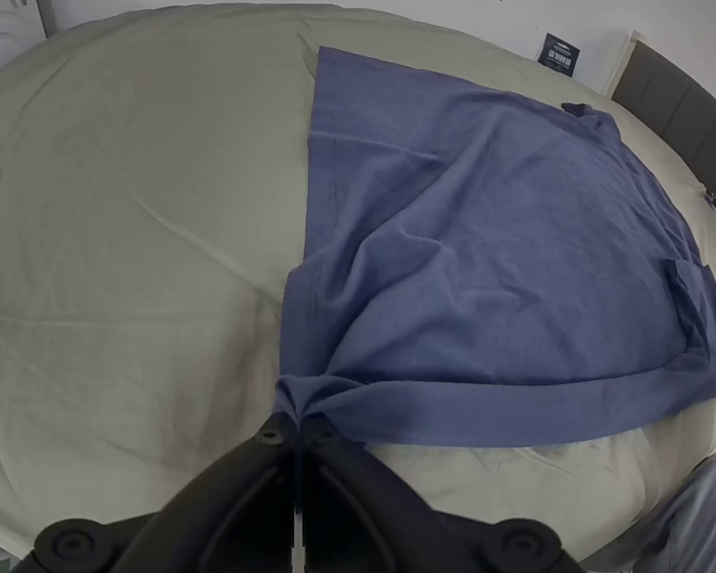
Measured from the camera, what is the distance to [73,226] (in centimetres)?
15.7

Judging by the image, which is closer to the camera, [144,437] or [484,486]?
[144,437]

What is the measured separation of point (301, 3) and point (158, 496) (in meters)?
1.167

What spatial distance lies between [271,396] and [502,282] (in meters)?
0.161

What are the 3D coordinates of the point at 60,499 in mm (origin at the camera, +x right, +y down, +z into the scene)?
(-130, 105, 80)

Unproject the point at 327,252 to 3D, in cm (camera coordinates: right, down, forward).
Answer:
(-1.7, -1.9, 18.0)

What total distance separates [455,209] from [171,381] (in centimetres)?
21.3

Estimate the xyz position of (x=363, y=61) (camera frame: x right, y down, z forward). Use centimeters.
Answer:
(2.0, -29.6, 35.6)

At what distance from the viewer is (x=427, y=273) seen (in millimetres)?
184

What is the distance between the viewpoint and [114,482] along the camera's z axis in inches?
3.75

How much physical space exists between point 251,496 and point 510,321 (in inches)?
6.94

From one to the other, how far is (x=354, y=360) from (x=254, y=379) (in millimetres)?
48

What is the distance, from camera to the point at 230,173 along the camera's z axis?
0.209 m

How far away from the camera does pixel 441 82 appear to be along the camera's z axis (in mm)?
361

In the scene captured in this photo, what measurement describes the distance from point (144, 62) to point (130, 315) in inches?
16.83

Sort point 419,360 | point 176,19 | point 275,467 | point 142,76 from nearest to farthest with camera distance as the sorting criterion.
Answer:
point 275,467, point 419,360, point 142,76, point 176,19

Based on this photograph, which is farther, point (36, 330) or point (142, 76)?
point (142, 76)

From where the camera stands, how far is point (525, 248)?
0.229m

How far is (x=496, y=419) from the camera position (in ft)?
0.494

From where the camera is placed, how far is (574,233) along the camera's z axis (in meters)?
0.258

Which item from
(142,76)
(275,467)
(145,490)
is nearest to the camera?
(275,467)

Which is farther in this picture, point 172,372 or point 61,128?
point 61,128

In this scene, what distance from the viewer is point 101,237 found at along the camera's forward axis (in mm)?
158
